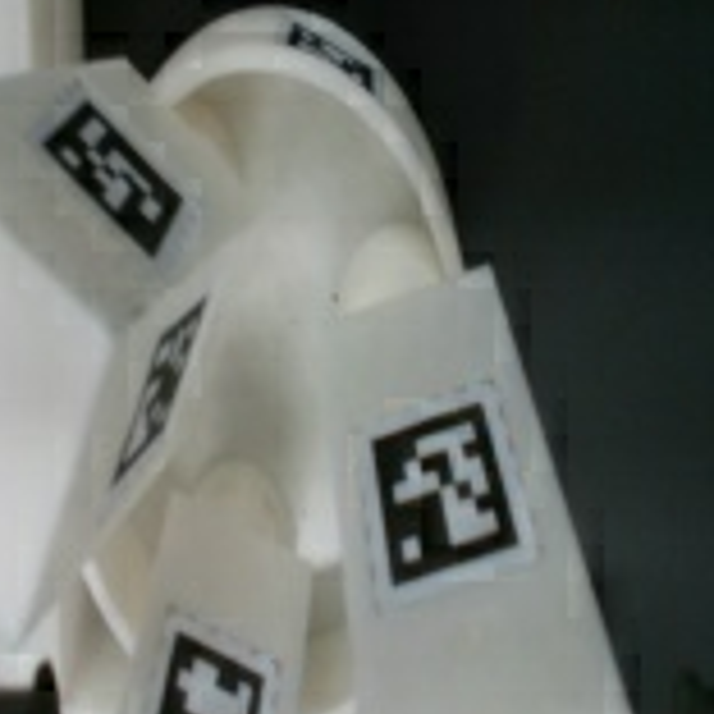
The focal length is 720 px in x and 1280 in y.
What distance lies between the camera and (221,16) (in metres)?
0.177

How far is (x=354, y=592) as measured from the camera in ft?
0.367

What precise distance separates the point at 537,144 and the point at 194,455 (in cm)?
10.0

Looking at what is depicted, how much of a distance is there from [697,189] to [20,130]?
0.156 metres

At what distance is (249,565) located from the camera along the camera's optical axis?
17.0 centimetres

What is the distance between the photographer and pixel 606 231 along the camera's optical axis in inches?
7.38

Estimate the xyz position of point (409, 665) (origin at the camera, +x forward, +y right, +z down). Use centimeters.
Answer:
(10.4, 0.7, 2.5)

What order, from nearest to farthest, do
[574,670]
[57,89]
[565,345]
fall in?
1. [574,670]
2. [57,89]
3. [565,345]

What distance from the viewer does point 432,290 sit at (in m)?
0.146

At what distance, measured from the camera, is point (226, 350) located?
18.6 cm

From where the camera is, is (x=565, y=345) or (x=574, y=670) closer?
(x=574, y=670)

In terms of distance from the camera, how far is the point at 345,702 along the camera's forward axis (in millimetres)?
187

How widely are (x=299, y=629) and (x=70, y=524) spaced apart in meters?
0.068

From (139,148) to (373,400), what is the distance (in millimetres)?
51

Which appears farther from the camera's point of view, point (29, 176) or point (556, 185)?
point (556, 185)

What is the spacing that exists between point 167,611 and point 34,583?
0.177ft

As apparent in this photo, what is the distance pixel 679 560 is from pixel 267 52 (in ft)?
0.460

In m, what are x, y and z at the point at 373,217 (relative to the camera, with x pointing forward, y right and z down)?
(0.177, 0.004, -0.019)

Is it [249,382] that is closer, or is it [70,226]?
[70,226]

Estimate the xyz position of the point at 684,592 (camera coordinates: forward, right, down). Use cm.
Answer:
(21.0, 9.2, 3.7)

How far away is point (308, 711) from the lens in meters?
0.186

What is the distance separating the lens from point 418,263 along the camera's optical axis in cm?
17.1

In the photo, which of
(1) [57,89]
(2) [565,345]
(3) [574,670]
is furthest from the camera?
(2) [565,345]
